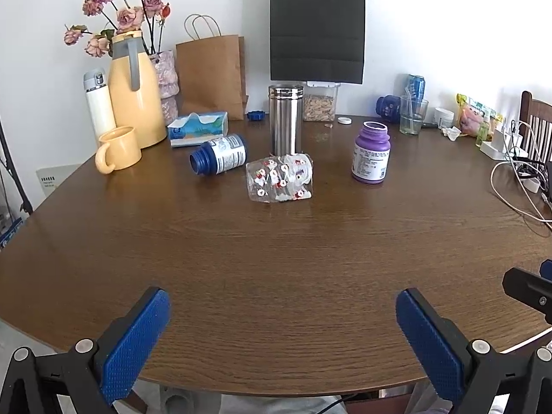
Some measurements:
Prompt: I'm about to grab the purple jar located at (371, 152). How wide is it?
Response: Just about 6.1 centimetres.

